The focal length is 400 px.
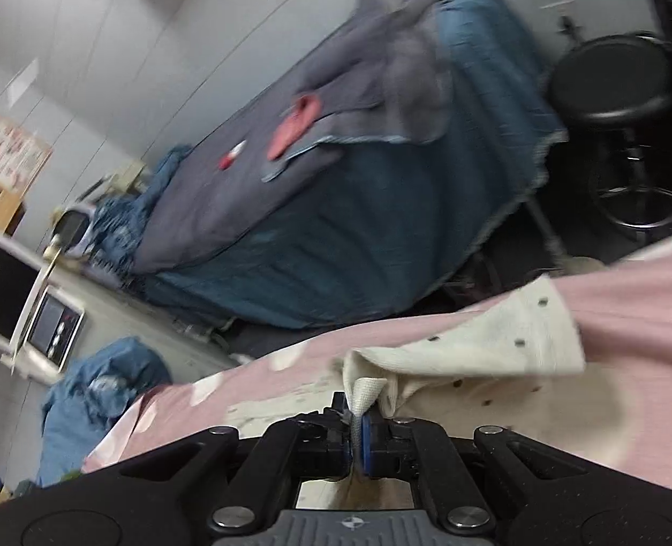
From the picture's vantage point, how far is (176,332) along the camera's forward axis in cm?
126.6

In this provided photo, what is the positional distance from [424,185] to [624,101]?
0.401 m

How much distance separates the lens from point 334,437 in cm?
9.7

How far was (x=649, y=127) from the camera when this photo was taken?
0.484m

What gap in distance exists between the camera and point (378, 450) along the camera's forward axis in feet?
0.287

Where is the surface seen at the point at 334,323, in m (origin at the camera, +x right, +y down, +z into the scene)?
(-0.004, 0.154, 1.220)

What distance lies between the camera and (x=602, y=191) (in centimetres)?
82.4

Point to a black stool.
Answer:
(616,93)

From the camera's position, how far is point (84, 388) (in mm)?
705

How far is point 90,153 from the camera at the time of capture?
1956 mm

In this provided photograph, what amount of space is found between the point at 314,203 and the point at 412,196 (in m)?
0.178

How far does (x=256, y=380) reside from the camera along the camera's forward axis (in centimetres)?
44.2

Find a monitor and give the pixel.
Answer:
[0, 292]

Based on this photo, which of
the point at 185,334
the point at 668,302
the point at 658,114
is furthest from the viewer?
the point at 185,334

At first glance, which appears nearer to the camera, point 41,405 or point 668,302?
point 668,302

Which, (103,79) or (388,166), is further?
(103,79)

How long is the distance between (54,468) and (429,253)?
1.001m

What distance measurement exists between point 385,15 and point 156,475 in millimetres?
677

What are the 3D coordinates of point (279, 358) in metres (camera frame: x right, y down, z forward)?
(-0.064, 0.094, 0.433)
